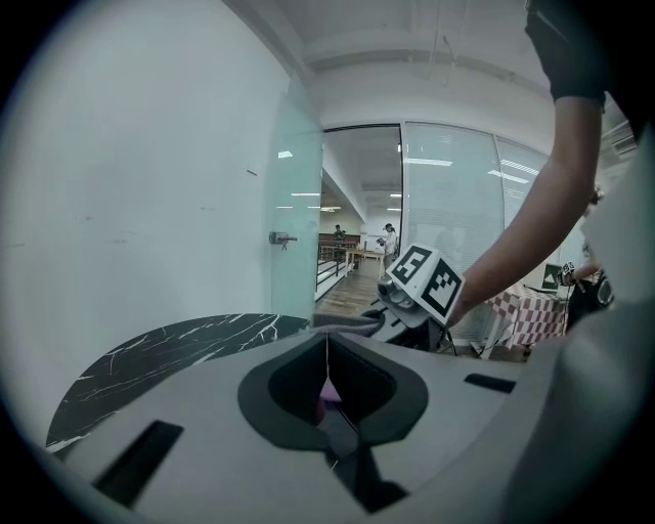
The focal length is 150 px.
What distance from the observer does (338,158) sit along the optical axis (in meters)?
2.014

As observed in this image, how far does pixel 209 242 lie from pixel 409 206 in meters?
1.659

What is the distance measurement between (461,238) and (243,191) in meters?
1.915

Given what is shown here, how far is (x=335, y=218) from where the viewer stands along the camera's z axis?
10.986ft

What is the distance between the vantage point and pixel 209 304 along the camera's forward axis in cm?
66.1

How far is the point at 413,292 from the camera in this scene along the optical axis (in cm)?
15.1

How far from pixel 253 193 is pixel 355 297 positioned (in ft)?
8.733

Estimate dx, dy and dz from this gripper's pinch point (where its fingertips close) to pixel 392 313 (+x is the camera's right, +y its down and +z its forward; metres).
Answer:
(0.080, 0.018, 0.082)

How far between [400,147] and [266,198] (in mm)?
1467

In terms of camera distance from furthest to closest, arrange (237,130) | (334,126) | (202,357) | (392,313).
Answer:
(334,126) > (237,130) > (202,357) > (392,313)

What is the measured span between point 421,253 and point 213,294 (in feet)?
2.908

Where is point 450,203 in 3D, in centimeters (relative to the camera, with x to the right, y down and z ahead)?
(125.2, -57.8, 126.1)

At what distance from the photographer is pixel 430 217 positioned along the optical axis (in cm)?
134.8

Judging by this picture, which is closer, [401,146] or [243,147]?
[243,147]

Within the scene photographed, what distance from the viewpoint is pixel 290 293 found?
1364mm

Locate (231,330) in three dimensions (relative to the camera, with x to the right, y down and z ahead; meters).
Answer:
(-0.310, 0.229, 0.433)

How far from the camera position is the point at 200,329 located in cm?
39.9

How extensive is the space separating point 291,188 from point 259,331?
112.1cm

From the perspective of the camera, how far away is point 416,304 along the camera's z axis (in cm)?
17.0

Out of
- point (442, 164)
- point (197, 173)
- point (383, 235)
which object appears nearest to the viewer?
point (197, 173)

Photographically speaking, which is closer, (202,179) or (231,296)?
(202,179)

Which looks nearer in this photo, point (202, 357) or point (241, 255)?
point (202, 357)

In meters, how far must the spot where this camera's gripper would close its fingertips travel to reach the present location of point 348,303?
2.778

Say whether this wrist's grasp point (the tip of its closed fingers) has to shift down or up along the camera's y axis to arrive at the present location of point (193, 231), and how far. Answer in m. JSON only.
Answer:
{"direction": "up", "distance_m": 0.183}

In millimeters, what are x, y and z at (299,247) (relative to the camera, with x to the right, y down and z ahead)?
(-258, -123, 1431)

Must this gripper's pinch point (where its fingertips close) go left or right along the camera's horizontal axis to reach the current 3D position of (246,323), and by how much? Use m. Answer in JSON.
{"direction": "left", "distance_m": 0.291}

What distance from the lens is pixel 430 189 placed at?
4.296ft
